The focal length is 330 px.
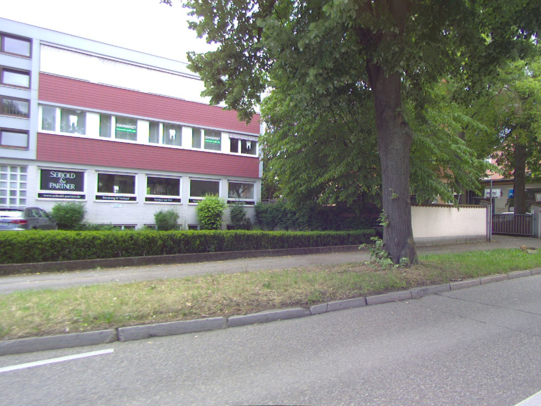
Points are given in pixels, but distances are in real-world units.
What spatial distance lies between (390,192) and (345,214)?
319 inches

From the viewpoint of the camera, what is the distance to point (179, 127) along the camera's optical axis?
70.8 ft

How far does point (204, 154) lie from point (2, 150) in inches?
409

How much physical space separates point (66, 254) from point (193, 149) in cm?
1445

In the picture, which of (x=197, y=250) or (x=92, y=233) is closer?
(x=92, y=233)

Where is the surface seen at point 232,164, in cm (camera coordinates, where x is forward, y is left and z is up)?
(2293, 262, 255)

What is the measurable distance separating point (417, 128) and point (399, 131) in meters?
7.02

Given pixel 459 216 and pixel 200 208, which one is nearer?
pixel 459 216

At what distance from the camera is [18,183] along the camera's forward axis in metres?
17.6

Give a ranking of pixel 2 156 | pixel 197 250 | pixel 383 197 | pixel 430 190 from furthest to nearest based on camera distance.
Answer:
pixel 2 156
pixel 430 190
pixel 197 250
pixel 383 197

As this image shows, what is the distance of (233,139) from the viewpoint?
27.9 meters

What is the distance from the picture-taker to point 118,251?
8456 mm

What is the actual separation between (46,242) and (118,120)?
529 inches

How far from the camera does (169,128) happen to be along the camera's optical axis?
828 inches

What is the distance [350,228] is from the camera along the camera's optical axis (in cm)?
1268

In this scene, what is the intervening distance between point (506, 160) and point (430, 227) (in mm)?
15830

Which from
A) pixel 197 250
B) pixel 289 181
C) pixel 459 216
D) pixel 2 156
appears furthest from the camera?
pixel 2 156

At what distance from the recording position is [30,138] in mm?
17407

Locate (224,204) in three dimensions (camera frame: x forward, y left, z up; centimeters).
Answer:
(2281, 312, -13)

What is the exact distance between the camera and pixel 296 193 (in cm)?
1567

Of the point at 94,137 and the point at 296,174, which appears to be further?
the point at 94,137

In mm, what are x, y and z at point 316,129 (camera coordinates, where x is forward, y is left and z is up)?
(14072, -1958, 2984)

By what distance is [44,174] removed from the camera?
18.0 metres
